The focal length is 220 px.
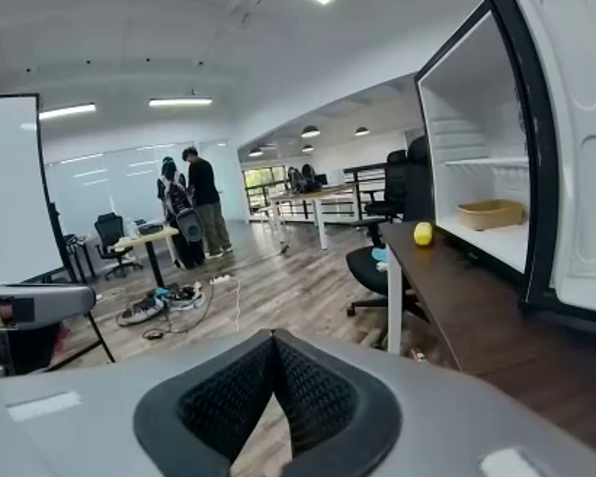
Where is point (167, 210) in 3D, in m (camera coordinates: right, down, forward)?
(-1.709, -0.356, 2.581)

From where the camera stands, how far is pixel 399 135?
153.19 inches

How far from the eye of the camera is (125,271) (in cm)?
321.0

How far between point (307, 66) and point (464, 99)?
3.721m

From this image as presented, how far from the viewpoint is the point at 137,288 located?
2.468m

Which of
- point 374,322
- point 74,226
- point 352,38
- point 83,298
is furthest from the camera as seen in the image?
point 74,226

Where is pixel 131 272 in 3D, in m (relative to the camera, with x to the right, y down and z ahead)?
(-2.784, 0.628, 3.110)

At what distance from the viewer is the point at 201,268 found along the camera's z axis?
293.2 cm

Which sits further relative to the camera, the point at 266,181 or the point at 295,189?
the point at 266,181

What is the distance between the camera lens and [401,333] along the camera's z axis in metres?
1.263

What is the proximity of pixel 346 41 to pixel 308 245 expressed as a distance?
10.500ft

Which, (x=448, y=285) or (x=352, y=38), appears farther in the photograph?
(x=352, y=38)

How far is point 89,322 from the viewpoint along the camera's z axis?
65.39 inches

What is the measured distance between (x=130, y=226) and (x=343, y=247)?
2560mm

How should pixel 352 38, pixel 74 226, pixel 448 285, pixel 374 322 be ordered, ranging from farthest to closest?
pixel 74 226
pixel 352 38
pixel 374 322
pixel 448 285

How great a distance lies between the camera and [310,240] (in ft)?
11.302

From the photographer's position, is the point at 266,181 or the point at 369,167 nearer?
the point at 369,167

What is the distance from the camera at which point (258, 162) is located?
5.384 meters

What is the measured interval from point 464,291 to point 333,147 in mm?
4950

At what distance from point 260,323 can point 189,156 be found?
262.0 centimetres

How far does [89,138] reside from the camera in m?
2.849

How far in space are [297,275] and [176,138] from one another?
413.5 cm

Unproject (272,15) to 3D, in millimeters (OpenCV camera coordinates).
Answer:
(-312, -3477, 2452)
